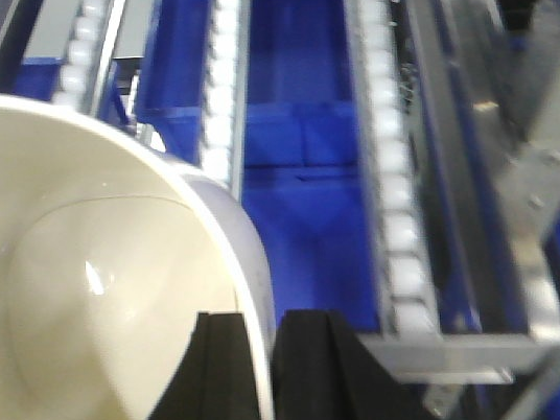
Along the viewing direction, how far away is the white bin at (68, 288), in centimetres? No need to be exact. I'd estimate 18 cm.
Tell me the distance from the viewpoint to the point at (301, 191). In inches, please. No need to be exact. Around 33 in.
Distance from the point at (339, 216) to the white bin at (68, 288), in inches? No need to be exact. That's roughly 29 in.
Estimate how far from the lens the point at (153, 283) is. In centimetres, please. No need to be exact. 18 cm or so.
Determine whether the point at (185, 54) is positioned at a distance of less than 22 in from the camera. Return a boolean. False
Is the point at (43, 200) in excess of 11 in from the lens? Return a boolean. False
